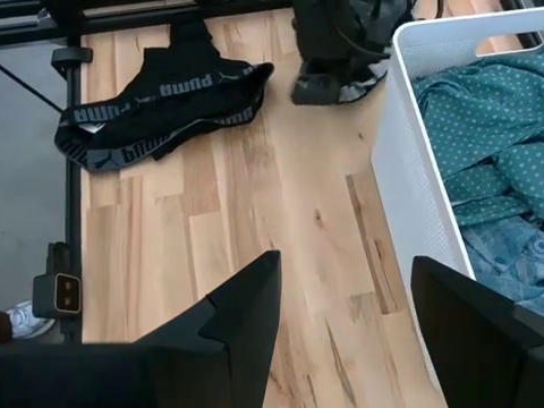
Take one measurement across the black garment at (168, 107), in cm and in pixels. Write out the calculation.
Physical size ≈ 25.4 cm
Edge pixels: (89, 170), (227, 60)
Apparent size = √((227 − 89)² + (170 − 60)²) = 176 px
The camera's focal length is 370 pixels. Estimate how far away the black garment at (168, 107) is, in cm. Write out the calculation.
Depth = focal length × physical size ÷ apparent size = 370 × 25.4 ÷ 176 = 53.4 cm
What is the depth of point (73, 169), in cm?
51.1
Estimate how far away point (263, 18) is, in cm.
61.8
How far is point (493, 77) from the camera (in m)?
0.36
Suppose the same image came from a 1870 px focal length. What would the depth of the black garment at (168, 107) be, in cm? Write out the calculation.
Depth = focal length × physical size ÷ apparent size = 1870 × 25.4 ÷ 176 = 269.9 cm
